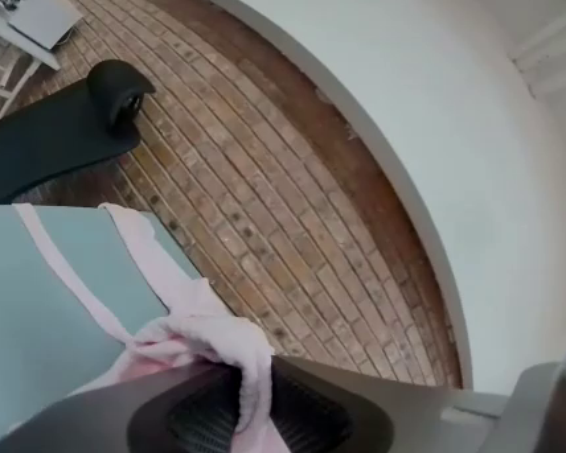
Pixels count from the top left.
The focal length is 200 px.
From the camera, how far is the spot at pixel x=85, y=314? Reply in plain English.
Depth: 16.2 centimeters.
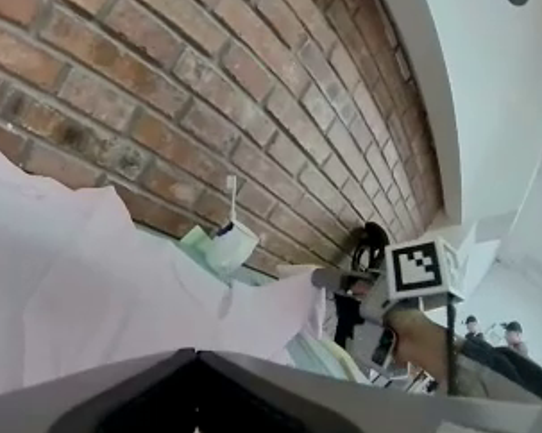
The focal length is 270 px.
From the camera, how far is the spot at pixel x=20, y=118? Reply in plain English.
Depth: 24.6 centimeters.
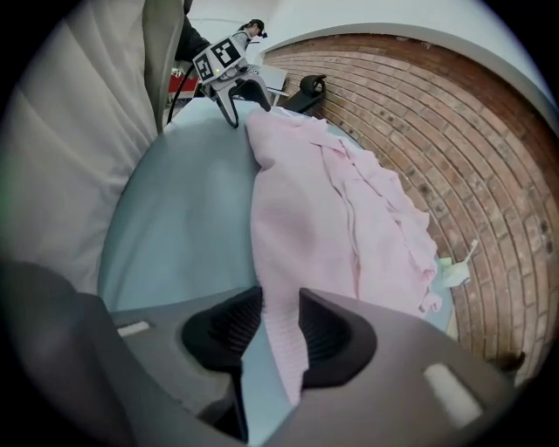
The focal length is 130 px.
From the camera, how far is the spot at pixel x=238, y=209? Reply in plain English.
Depth: 15.5 centimeters.
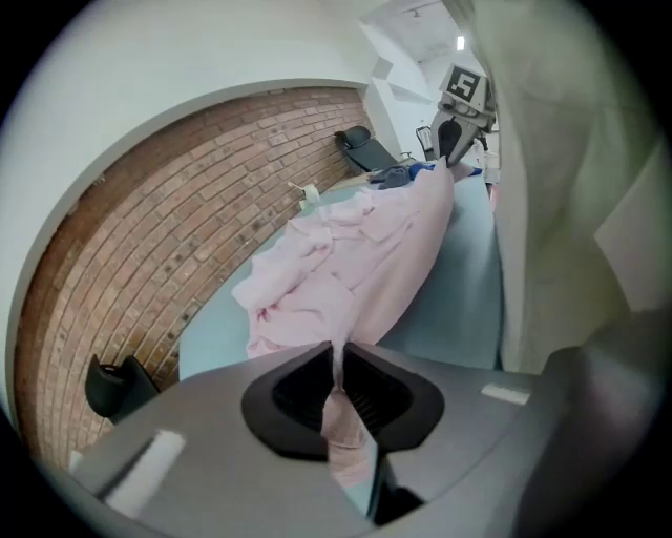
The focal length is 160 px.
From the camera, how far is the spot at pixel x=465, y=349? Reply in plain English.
Depth: 12.9 centimeters.
